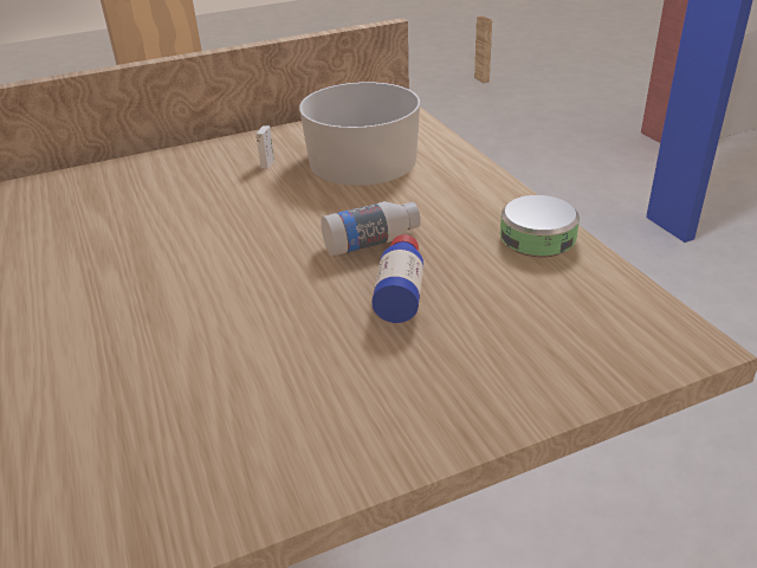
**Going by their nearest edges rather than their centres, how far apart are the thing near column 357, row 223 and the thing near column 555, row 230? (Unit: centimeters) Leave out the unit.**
9

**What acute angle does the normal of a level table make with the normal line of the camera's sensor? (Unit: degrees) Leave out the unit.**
55

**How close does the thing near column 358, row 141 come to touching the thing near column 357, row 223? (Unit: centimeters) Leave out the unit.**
11

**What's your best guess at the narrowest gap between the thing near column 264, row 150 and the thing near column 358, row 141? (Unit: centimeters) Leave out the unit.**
5

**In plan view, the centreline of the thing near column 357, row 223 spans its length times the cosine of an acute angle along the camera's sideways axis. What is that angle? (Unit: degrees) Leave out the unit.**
23

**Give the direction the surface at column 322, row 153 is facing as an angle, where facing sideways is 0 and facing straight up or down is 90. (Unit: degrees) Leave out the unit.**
4

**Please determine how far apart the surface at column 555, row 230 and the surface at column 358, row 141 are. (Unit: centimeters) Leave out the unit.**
28

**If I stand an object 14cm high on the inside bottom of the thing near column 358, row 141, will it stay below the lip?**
no

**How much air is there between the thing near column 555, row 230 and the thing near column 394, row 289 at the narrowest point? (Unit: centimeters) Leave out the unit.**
10

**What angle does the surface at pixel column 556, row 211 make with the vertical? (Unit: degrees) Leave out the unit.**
90

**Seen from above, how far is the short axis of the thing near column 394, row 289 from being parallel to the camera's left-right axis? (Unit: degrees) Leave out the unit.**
9

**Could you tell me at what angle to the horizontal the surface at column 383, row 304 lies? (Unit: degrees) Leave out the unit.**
90

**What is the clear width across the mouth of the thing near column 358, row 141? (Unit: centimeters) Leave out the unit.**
15

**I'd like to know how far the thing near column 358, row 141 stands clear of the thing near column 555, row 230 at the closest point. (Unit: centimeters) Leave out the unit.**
18

